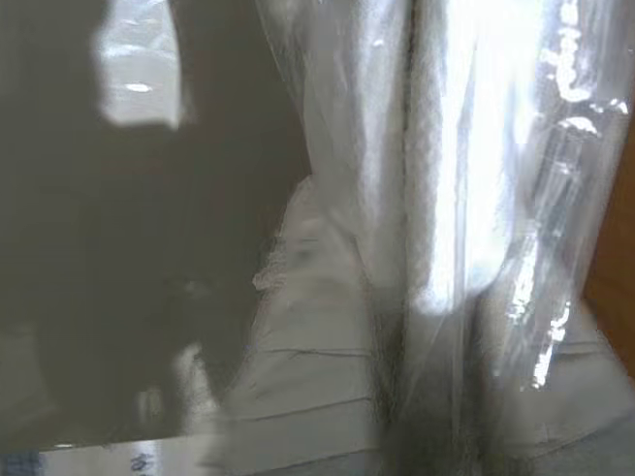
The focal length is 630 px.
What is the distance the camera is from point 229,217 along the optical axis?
1.289 ft

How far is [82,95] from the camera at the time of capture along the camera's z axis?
0.344m

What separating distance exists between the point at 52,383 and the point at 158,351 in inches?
2.51

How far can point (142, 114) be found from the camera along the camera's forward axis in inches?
14.09

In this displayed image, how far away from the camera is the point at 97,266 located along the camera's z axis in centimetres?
37.7

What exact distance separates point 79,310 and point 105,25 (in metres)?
0.166

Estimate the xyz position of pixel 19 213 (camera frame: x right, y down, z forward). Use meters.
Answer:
(-0.163, -0.014, 0.352)

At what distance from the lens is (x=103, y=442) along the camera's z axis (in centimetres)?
40.6

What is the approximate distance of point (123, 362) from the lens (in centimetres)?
40.1

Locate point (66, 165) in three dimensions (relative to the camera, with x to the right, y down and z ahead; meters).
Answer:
(-0.138, -0.041, 0.353)

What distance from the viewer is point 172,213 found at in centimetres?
38.0

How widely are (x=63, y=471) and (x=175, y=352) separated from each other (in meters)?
0.096

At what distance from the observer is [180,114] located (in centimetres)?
36.5

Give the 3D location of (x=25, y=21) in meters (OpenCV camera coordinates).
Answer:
(-0.149, -0.111, 0.323)

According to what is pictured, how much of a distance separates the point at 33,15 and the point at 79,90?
4.3 cm

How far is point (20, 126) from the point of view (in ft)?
1.109
